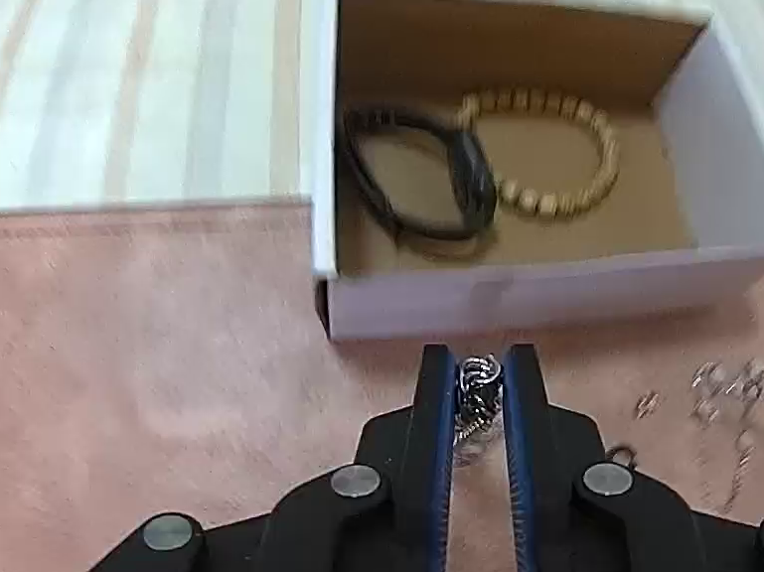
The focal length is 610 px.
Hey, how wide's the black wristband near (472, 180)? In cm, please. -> 6.2 cm
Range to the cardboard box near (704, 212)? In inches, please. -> 10.9 in
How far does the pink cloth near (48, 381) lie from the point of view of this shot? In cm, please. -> 19.3 cm
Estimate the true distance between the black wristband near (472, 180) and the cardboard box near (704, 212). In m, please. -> 0.118 m
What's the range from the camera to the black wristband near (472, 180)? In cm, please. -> 24.0 cm
